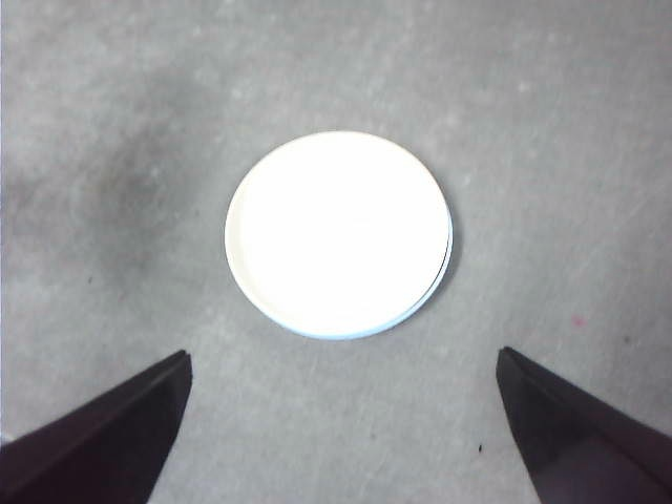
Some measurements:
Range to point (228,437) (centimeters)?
Estimated at 38.7 cm.
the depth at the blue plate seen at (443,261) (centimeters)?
It's 41.2 cm away.
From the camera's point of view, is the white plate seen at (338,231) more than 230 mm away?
Yes.
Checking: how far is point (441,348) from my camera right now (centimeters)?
About 40.0 cm.
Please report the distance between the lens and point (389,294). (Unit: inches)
Roughly 16.5 in from the viewpoint.
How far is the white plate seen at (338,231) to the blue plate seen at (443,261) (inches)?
Close to 4.3 in.
